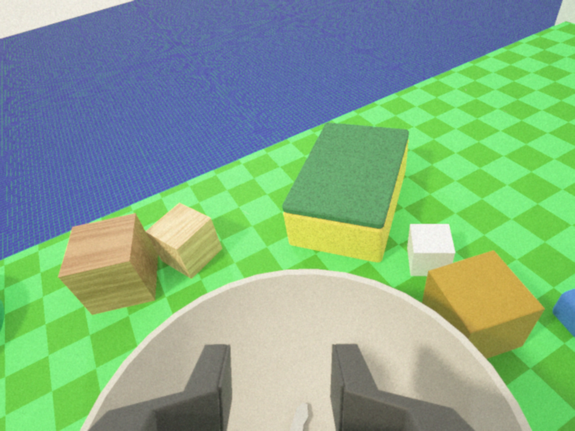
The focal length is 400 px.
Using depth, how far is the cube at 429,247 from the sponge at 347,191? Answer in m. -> Close to 0.06 metres.
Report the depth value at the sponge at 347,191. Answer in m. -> Around 0.27 metres.
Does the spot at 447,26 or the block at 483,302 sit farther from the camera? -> The spot at 447,26 is further.
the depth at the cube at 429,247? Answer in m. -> Estimated at 0.25 metres.
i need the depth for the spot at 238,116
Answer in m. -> The camera is 2.08 metres from the spot at 238,116.
